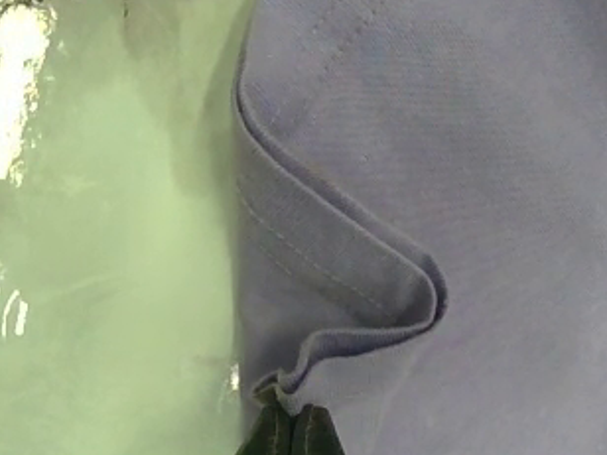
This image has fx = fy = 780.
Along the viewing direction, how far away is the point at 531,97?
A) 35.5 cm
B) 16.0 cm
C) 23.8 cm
B
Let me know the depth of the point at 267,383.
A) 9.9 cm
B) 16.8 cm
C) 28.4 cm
B
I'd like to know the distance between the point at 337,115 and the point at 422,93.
1.8 cm.
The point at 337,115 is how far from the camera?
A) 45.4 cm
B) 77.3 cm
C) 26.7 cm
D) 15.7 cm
D
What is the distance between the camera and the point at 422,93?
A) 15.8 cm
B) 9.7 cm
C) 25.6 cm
A
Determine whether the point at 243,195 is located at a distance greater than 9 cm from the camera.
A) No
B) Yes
B
